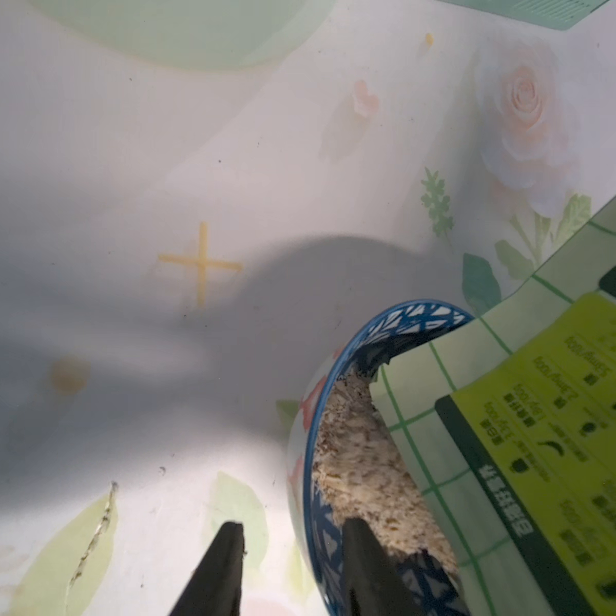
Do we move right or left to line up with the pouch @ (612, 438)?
right

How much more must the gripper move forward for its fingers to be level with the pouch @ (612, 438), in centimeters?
0.8

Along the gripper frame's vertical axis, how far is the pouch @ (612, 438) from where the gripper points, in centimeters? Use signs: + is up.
2.2

